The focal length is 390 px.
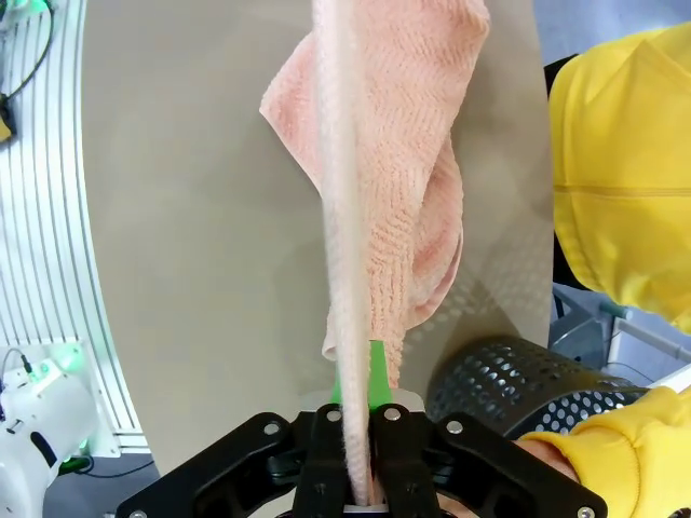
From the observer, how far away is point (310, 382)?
48.2 cm

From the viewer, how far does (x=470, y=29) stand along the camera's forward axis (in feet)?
1.02

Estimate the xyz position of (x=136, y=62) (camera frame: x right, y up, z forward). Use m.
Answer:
(-0.247, 0.240, 0.366)

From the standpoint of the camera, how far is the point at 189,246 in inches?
16.67

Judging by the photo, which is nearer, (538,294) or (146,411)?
(146,411)

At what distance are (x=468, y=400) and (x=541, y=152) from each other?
0.34 meters

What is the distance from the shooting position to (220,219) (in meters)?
0.42

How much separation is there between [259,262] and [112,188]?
200mm

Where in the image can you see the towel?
(346, 216)

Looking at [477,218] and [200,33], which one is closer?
[200,33]

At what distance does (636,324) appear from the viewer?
1584 millimetres

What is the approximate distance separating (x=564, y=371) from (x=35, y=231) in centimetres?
77.7

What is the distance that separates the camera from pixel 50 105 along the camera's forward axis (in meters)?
0.47

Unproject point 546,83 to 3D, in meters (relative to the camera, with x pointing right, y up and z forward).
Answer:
(0.326, 0.299, 0.531)

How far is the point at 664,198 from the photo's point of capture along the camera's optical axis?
30.8cm

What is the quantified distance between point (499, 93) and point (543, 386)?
0.36 m

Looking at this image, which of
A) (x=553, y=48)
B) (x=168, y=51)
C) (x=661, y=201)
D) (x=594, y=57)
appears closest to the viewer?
(x=661, y=201)

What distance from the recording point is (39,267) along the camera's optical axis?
51.8cm
